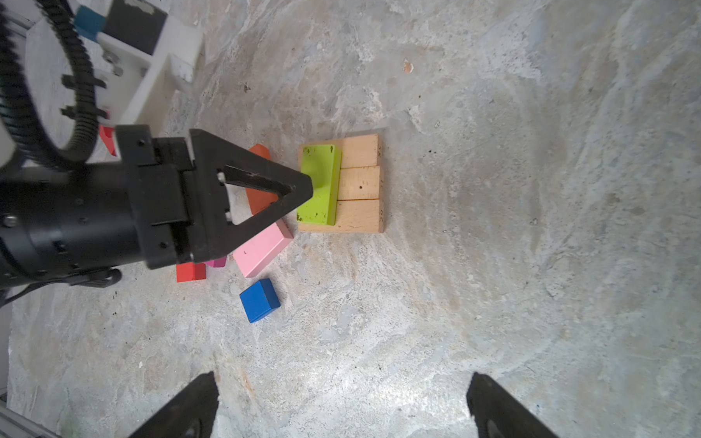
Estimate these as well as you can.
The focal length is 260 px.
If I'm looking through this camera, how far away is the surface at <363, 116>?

9.4 inches.

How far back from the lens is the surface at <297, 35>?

10.9 inches.

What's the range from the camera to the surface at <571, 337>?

6.6 inches.

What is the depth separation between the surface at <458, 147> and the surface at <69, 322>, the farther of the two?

7.4 inches.

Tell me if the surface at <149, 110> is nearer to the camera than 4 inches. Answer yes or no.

No.

